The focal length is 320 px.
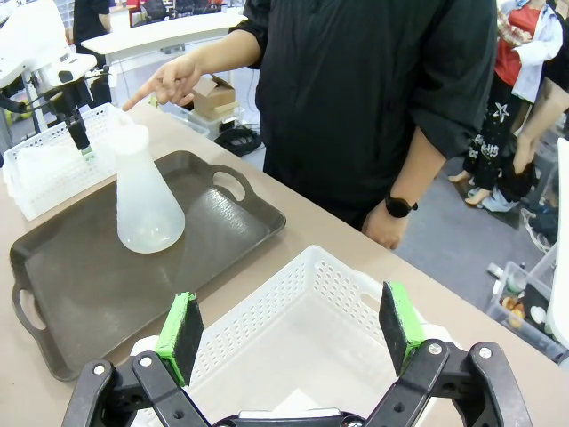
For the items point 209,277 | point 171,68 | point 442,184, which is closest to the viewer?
point 209,277

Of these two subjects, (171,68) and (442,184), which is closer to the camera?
(171,68)

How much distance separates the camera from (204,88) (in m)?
2.119

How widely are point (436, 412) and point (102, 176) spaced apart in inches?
26.41

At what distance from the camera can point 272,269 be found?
448 mm

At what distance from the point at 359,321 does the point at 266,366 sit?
12.8 centimetres

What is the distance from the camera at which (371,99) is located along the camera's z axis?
48.9 centimetres

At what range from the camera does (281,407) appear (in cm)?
31.0

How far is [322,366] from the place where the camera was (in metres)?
0.349

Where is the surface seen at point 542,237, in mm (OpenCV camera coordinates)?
(1921, 128, 1855)

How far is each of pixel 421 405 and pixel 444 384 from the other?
0.075 feet

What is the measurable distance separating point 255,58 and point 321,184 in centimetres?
31.2

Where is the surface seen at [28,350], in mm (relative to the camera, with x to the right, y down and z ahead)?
(-346, 175, 307)

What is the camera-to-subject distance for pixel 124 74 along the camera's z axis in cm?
340.2

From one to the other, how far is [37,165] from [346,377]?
2.083ft

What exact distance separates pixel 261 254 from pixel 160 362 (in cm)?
37.1

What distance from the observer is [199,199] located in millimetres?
540

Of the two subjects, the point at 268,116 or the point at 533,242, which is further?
the point at 533,242

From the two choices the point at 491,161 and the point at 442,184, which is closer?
the point at 491,161

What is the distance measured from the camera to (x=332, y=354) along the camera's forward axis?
1.182ft

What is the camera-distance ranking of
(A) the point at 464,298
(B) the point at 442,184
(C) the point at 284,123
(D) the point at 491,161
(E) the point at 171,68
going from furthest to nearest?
1. (B) the point at 442,184
2. (D) the point at 491,161
3. (A) the point at 464,298
4. (C) the point at 284,123
5. (E) the point at 171,68

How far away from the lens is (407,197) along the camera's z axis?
1.944 feet

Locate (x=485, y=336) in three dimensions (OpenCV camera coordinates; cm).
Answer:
(28.6, 16.5, 37.6)
